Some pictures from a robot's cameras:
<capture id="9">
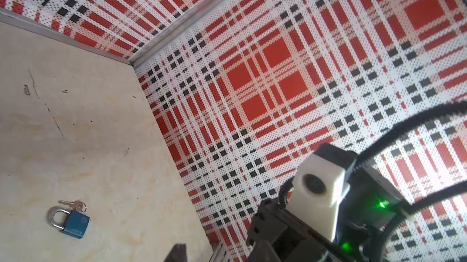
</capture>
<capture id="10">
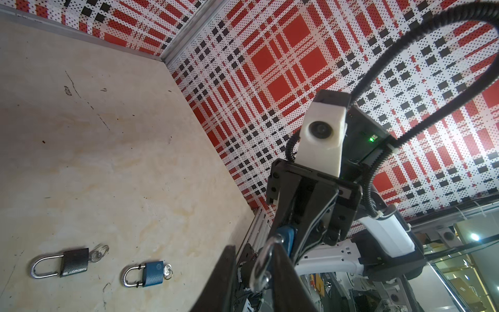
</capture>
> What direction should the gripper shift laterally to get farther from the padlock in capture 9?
Right
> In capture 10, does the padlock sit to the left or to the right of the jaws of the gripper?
Left
